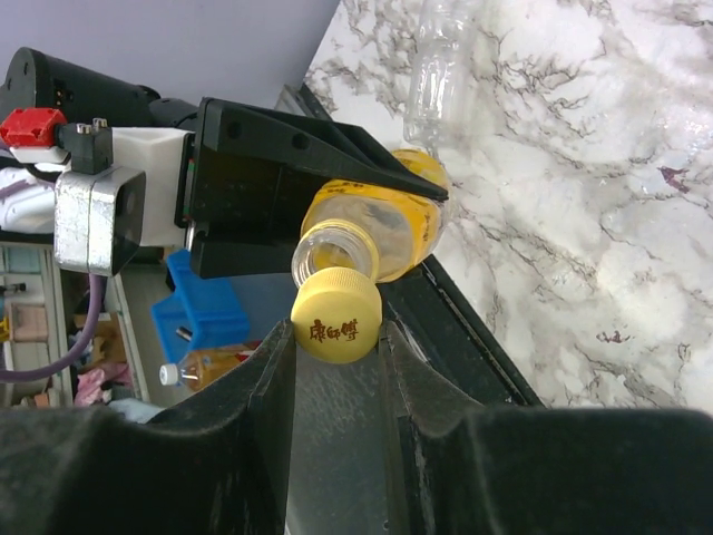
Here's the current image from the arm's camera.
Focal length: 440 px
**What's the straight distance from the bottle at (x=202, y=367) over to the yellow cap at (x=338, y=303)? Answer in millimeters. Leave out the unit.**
602

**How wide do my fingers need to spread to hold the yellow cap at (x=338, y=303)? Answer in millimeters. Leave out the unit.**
28

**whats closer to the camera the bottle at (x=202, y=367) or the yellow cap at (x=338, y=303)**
yellow cap

